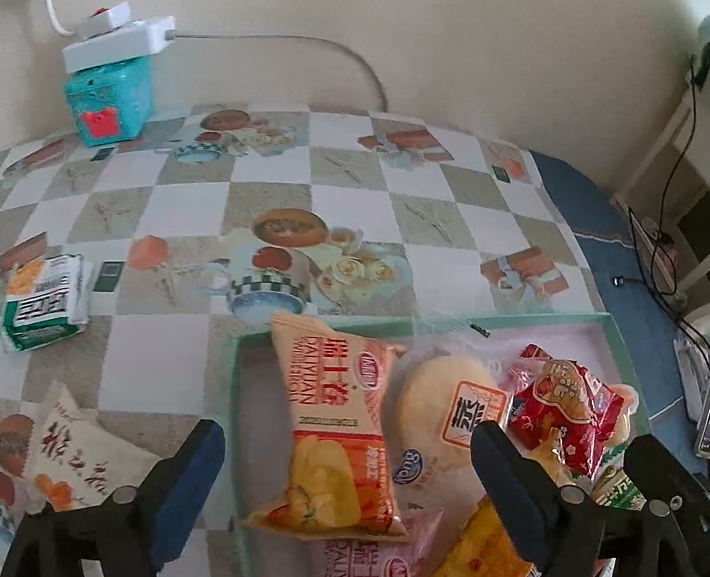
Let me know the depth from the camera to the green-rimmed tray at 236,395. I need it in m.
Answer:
Maybe 0.164 m.
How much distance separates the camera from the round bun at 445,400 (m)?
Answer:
I'd estimate 0.145 m.
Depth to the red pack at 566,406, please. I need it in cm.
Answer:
Close to 17.1 cm.
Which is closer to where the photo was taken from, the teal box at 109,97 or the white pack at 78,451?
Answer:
The white pack, it seems.
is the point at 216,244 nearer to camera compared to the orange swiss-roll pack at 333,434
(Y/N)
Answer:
N
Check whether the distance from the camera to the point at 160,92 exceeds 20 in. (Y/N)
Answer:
N
